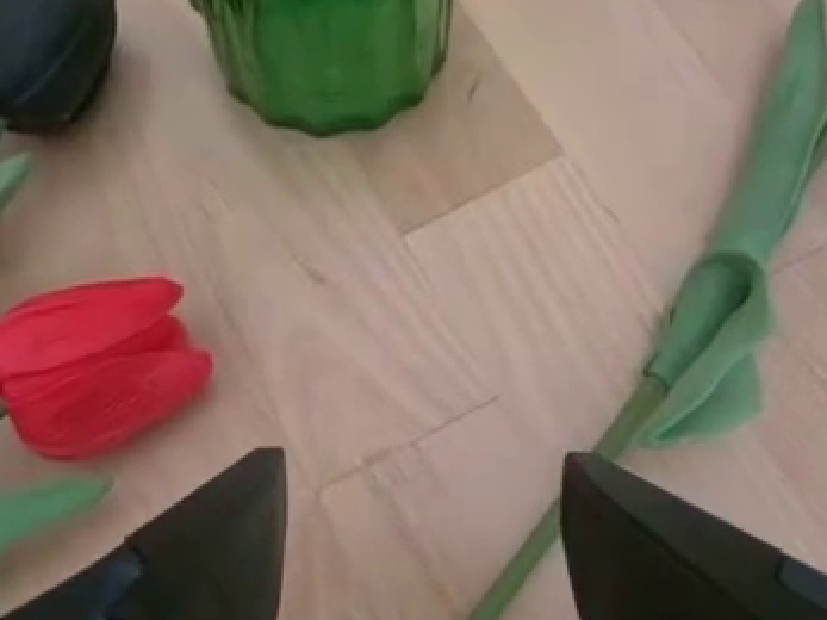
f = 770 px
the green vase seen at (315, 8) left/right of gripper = left
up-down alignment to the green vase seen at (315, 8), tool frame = 2.6 inches up
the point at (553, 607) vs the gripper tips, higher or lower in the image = lower
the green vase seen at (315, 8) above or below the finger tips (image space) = above
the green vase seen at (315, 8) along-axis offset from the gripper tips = 3.1 inches
